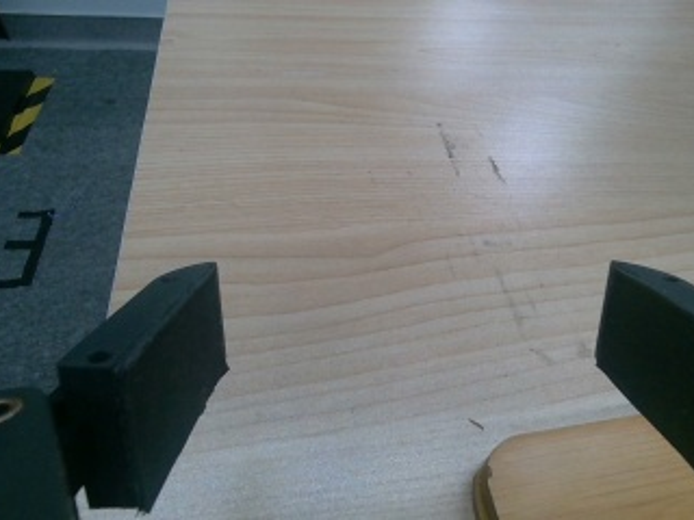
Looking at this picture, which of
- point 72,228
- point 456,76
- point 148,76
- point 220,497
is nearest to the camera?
point 220,497

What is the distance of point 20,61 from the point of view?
1.340 metres

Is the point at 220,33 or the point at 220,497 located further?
the point at 220,33

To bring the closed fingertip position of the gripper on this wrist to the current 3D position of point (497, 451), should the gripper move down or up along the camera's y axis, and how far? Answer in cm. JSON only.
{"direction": "down", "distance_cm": 4.7}

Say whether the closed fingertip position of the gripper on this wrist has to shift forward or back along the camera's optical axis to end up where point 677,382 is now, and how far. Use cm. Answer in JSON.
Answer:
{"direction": "back", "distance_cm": 3.9}

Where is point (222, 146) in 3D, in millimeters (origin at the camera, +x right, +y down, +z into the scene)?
(-60, -55, 228)

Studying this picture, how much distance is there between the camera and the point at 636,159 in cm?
24.7

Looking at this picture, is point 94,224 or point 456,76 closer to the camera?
point 456,76

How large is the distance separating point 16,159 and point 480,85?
1178mm

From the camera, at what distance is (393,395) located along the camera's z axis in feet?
0.505

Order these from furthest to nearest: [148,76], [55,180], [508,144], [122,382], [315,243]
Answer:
[148,76] > [55,180] > [508,144] > [315,243] > [122,382]

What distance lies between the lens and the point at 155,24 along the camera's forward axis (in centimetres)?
140.6

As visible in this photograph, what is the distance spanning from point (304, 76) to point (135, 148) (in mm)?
1014

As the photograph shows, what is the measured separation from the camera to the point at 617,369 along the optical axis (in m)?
0.088

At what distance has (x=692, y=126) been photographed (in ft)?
0.890

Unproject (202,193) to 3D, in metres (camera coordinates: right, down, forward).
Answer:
(-0.063, -0.029, 0.207)

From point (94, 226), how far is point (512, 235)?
0.988m

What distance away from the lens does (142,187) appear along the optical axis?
0.678 ft

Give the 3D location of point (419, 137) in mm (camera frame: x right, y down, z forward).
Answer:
(38, -64, 244)

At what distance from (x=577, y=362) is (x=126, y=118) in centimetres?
130.1

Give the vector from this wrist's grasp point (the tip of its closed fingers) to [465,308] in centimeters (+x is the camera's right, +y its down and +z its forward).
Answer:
(3.1, 1.1, 6.5)

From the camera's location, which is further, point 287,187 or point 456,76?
point 456,76

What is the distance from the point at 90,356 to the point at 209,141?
181mm

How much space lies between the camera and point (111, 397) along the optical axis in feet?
0.206

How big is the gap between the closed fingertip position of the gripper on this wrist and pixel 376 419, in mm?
56

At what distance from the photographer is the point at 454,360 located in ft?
0.536

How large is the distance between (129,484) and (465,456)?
10.6 centimetres
